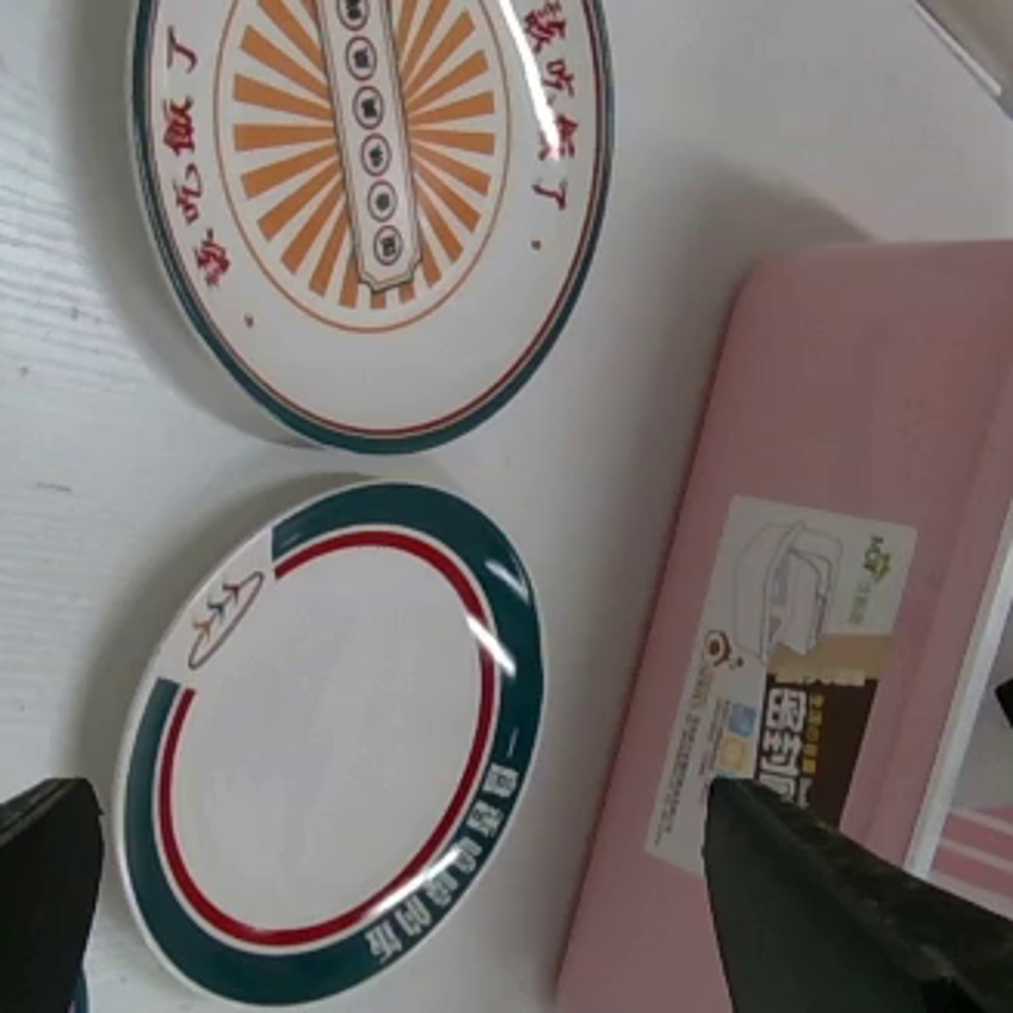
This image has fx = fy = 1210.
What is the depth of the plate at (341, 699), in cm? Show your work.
Actual size ≈ 17.3 cm
Edges: (243, 1001), (415, 485)
Size in the image = sqrt((415 - 243)^2 + (1001 - 485)^2) = 544 px
Distance from the camera = focal length * actual size / size in the image = 1210 * 17.3 / 544 = 38.5 cm
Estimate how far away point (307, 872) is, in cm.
40.6
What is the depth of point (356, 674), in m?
0.397
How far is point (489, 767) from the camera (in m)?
0.451
